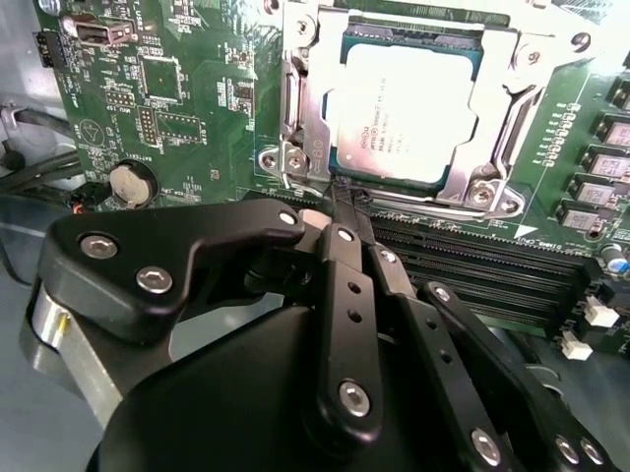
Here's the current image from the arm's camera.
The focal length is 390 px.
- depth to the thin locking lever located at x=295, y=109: 139 millimeters.
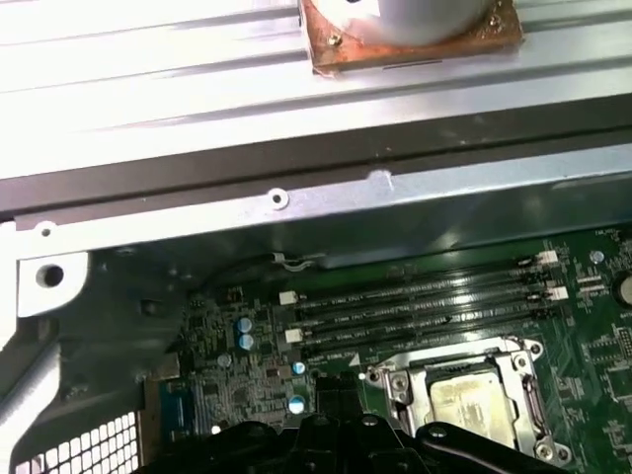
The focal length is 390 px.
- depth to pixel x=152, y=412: 193 millimeters.
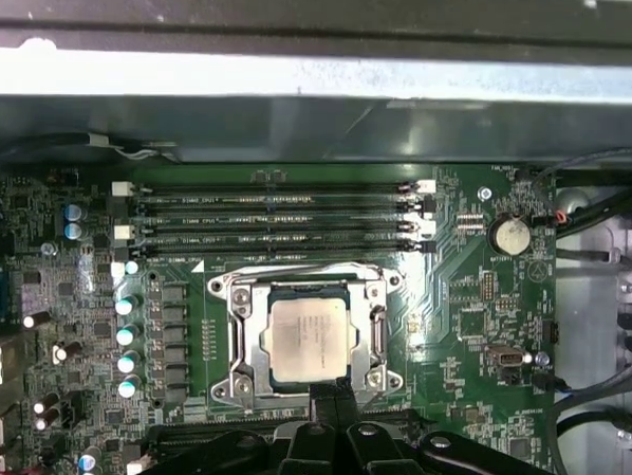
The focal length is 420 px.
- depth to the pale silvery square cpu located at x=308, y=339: 216 millimeters.
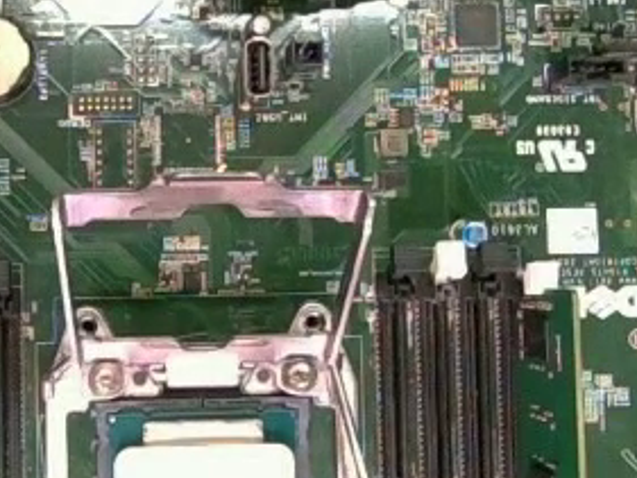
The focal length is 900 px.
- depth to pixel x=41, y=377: 212 millimeters.
